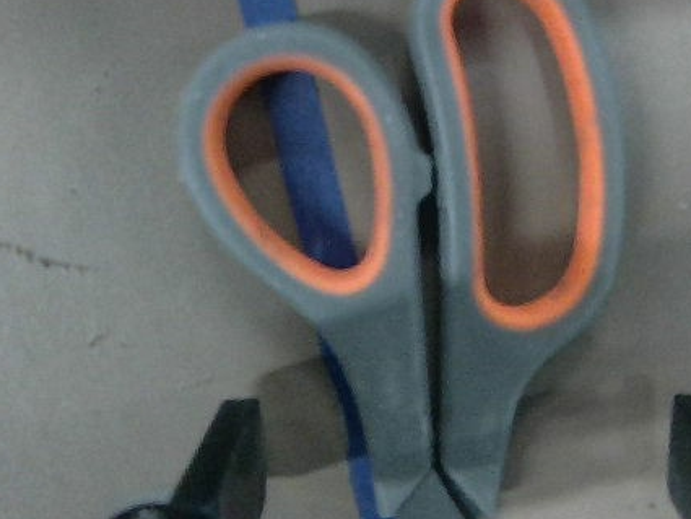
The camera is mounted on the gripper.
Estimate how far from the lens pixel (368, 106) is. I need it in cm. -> Approximately 13.2 centimeters.
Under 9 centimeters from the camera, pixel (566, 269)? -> Nope.
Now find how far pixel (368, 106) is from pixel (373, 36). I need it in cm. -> Approximately 1.6 centimeters.
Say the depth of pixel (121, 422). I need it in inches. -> Approximately 6.1 inches.
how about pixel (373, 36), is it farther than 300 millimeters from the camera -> Nope.
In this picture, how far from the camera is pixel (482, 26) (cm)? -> Approximately 13.7 centimeters.
